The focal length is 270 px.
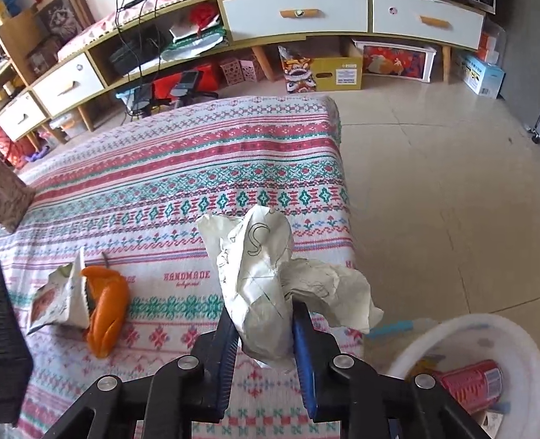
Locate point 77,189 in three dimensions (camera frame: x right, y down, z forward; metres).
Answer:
(-0.256, -0.047, 0.294)

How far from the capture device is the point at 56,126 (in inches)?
38.76

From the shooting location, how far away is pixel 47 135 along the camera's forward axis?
1.037 m

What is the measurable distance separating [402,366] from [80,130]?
1471 mm

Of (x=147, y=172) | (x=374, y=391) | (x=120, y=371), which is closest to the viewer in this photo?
(x=374, y=391)

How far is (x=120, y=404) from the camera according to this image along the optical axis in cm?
5.3

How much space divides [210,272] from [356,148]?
0.626m

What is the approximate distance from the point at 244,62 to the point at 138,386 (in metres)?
1.097

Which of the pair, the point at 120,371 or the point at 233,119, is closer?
the point at 120,371

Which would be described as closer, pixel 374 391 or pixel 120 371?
pixel 374 391

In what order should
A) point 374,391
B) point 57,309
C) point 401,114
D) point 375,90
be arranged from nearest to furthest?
point 374,391, point 57,309, point 401,114, point 375,90

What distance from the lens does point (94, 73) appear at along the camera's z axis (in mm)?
790

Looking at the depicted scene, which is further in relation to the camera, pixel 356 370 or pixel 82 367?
pixel 82 367

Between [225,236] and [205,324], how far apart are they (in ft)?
0.260

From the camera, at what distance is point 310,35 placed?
771mm

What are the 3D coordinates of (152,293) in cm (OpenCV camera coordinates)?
(-9.4, 5.8, 19.5)

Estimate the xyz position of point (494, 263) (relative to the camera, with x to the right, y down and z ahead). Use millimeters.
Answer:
(519, 87, 458)

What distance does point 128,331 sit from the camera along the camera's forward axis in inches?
7.05

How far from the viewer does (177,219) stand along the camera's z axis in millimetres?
232

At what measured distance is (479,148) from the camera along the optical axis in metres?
0.656

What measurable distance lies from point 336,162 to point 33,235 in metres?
0.391

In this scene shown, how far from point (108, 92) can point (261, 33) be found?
2.556ft

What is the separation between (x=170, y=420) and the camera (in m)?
0.047
